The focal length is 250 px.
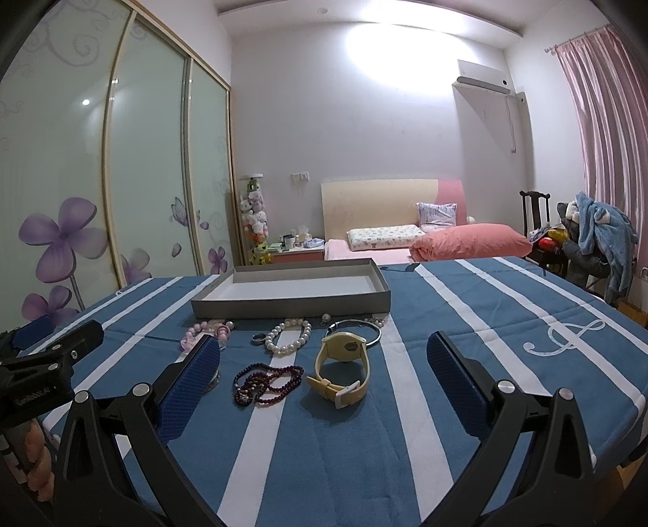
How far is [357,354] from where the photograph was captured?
0.253 metres

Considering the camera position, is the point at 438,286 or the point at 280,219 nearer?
the point at 438,286

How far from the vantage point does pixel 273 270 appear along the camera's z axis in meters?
0.568

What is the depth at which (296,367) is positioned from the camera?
9.85 inches

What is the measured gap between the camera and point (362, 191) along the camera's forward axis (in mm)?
2316

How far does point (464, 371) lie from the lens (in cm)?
7.1

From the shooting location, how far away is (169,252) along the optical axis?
135.1cm

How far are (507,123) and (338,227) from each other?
2.522 metres

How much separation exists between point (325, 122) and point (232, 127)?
97.9cm

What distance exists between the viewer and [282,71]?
206.9 cm

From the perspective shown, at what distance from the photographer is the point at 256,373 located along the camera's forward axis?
24.6cm

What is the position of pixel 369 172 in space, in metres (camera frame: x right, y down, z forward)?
(0.450, -0.886, 2.325)

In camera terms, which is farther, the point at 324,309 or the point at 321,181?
the point at 321,181

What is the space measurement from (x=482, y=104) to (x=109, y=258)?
3.577 meters

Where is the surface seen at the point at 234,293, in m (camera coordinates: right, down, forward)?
(-0.188, 0.063, 0.498)

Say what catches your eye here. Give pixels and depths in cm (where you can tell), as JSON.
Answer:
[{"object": "shallow grey tray", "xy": [292, 309], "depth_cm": 37.0}, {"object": "yellow watch", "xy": [344, 367], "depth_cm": 25.4}, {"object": "pink pillow", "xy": [470, 241], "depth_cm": 121.2}, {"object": "small ring", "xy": [259, 337]}, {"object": "pearl bracelet", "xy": [288, 337]}, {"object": "pink bead bracelet", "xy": [203, 331]}]

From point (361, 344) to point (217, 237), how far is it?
2.028 meters

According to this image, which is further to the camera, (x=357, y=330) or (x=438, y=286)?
(x=438, y=286)
